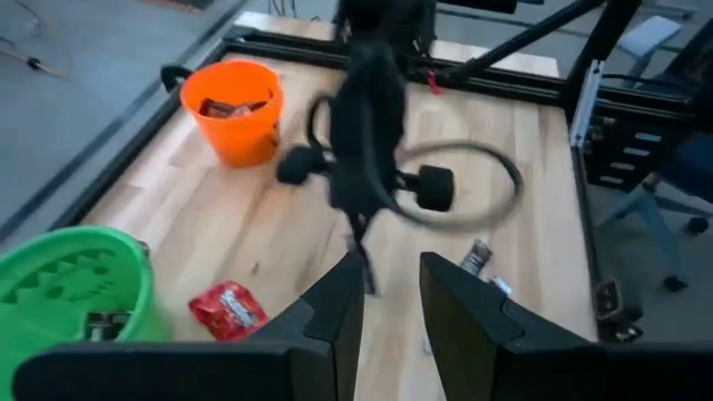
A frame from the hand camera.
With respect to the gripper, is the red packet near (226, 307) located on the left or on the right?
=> left
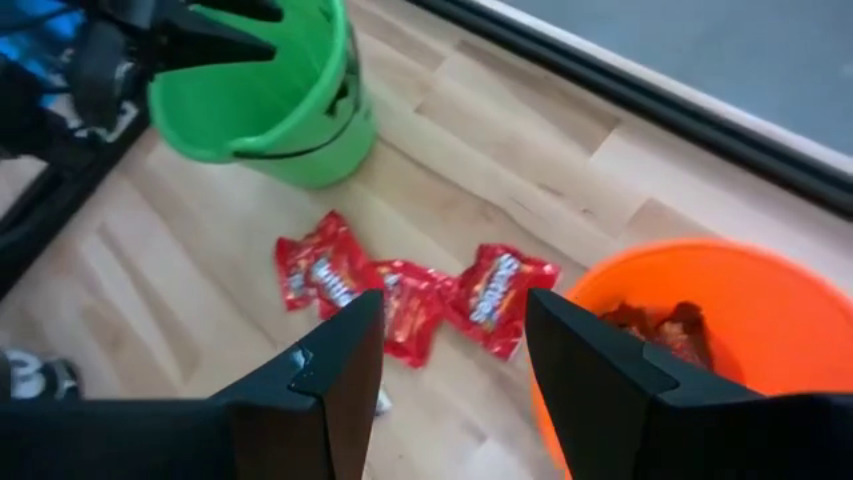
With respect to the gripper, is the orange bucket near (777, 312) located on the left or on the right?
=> right
